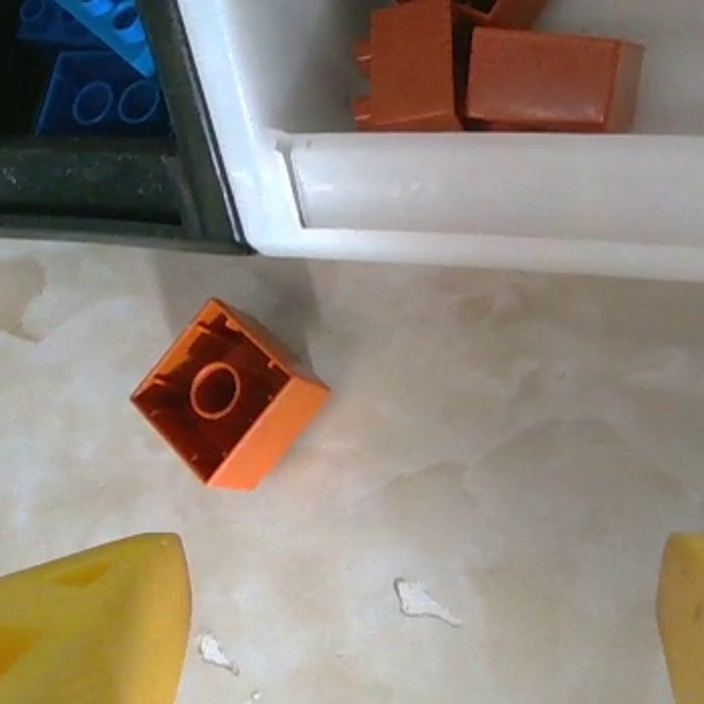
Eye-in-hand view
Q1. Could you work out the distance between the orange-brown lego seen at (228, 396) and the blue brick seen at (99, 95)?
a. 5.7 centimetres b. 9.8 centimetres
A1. b.

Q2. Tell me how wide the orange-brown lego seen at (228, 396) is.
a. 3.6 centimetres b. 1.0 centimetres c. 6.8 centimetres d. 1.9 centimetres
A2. a.

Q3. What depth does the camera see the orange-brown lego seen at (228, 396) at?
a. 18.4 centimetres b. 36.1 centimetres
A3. a.

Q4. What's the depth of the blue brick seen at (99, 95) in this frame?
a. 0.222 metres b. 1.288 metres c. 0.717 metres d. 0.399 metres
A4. a.

